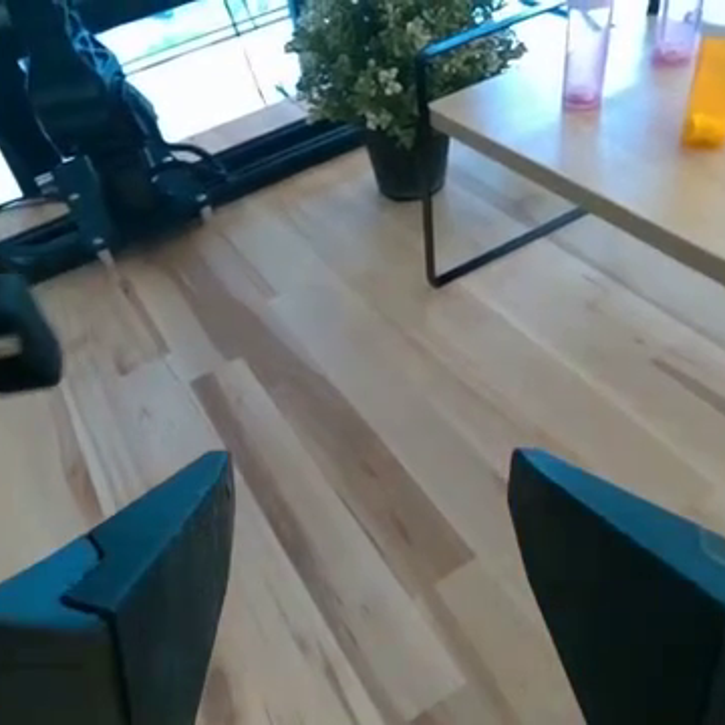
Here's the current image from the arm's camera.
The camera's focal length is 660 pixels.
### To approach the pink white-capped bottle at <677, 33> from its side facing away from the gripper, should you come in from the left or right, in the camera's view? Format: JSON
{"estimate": "right"}

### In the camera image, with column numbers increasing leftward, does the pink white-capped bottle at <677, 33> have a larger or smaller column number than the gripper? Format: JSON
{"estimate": "smaller"}

